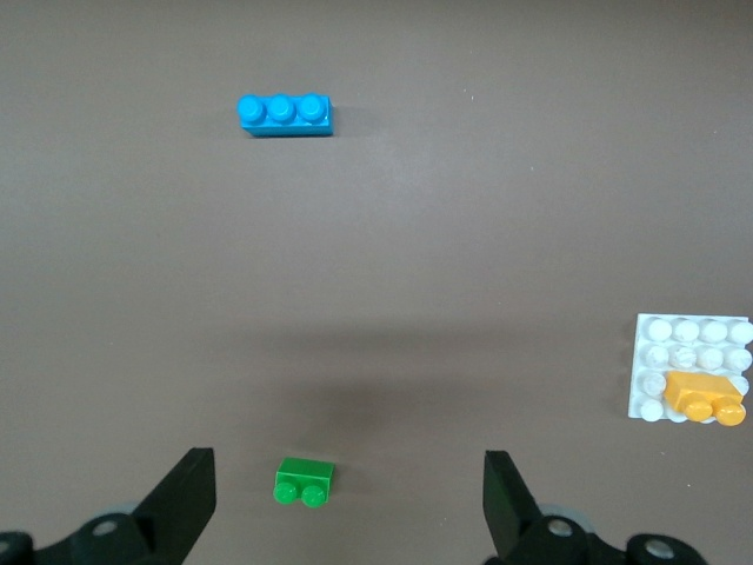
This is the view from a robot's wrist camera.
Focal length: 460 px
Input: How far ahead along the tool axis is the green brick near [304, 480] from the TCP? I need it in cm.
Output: 33.9
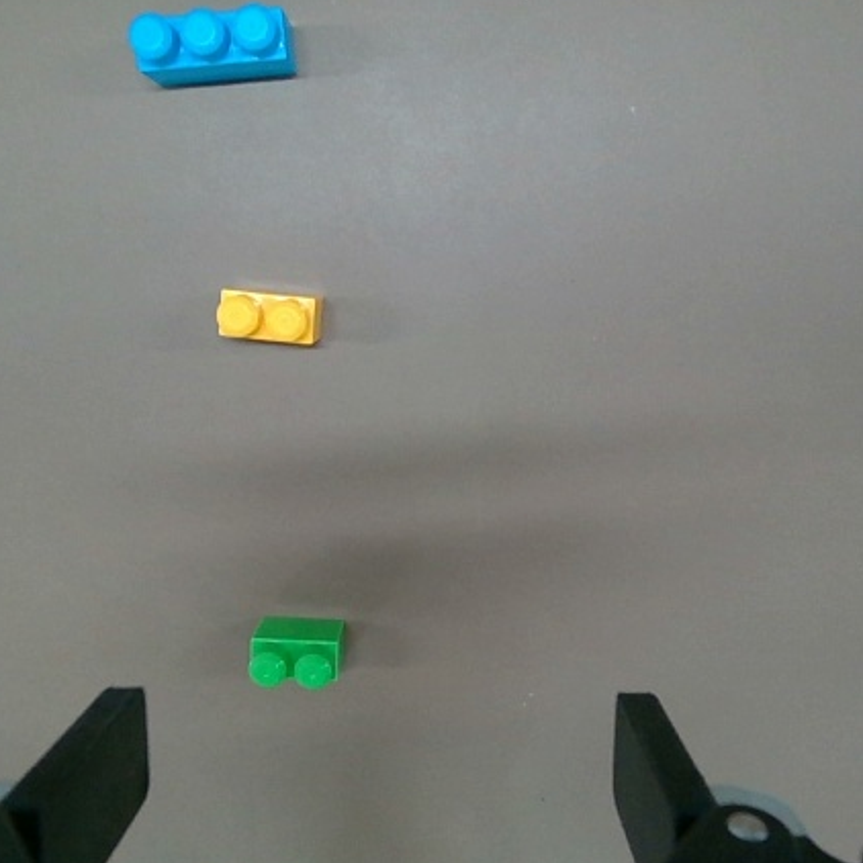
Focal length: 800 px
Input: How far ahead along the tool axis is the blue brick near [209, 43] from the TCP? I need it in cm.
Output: 34.4
